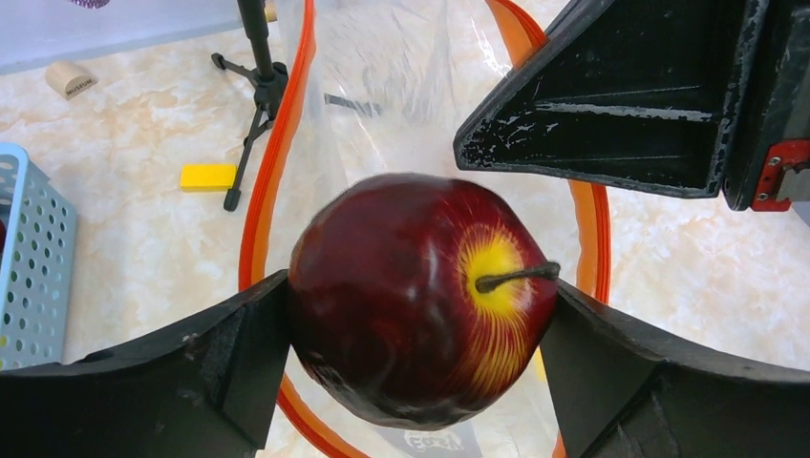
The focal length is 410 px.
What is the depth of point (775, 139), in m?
0.092
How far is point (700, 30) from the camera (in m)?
0.099
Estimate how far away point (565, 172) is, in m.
0.133
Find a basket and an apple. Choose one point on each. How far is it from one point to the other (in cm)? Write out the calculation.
Basket: pixel (37, 215), depth ~ 30.7 cm
Apple: pixel (423, 274), depth ~ 9.4 cm
Gap across the image ~ 28.5 cm
Depth gap = 30.7 - 9.4 = 21.3 cm
Distance = sqrt(gap across the image**2 + depth gap**2) = sqrt(28.5**2 + 21.3**2) = 35.6 cm
